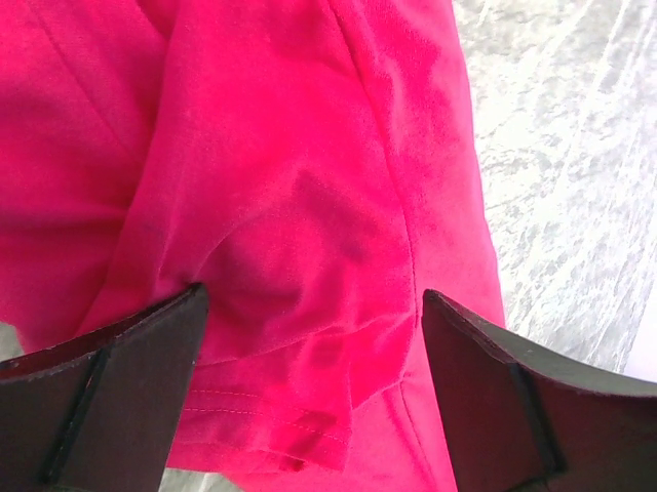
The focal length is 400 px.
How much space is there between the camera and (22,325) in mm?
116

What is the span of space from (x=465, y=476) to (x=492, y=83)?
0.20 m

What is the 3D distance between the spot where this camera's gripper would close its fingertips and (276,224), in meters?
0.03

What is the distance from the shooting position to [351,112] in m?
0.15

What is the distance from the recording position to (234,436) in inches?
6.26

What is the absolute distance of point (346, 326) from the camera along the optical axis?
0.17m

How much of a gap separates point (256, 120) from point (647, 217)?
1.667 feet

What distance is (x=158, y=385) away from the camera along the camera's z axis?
0.363ft

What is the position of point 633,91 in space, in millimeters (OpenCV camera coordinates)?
(260, -133, 337)

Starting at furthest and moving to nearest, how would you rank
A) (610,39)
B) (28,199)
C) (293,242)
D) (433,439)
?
1. (610,39)
2. (433,439)
3. (293,242)
4. (28,199)

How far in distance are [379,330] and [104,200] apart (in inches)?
4.90

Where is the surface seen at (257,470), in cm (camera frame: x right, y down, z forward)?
(-3.2, 10.0, 18.0)

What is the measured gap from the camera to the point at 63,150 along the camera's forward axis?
11.3 centimetres

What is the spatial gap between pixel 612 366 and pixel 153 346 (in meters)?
0.65

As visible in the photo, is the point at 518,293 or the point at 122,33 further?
the point at 518,293

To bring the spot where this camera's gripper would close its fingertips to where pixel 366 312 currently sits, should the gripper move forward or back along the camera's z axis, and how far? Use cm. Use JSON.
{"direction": "forward", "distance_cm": 2.4}

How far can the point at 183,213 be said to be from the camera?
0.421ft

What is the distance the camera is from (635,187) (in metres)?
0.41

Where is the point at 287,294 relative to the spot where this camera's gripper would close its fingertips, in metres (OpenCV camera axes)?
(-0.009, 0.000, 0.004)

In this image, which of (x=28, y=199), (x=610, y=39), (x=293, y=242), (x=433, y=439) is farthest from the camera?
(x=610, y=39)

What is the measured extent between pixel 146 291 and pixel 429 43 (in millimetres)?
142

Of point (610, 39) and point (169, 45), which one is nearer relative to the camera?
point (169, 45)

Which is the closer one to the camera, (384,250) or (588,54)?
(384,250)

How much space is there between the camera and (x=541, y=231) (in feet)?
1.02

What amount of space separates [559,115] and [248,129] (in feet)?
0.79

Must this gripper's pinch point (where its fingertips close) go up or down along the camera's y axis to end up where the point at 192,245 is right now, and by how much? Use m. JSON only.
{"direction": "up", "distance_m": 0.019}

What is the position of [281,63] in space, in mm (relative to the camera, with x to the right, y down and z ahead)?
(-15, -63, 136)
